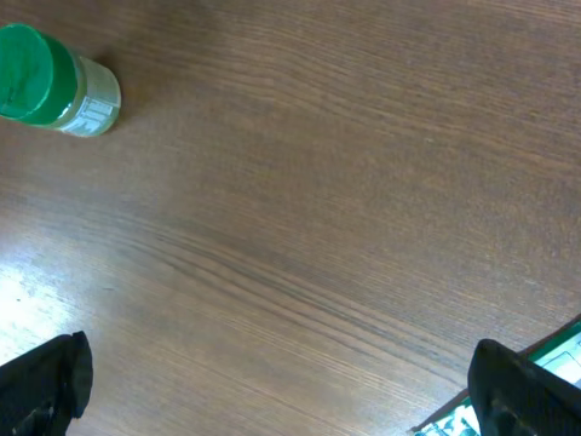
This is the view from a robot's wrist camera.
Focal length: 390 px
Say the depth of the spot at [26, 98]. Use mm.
263 mm
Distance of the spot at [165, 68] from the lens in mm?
332 mm
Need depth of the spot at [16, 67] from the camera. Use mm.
263 mm
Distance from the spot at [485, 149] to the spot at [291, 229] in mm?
157 mm
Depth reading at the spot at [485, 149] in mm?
295 mm
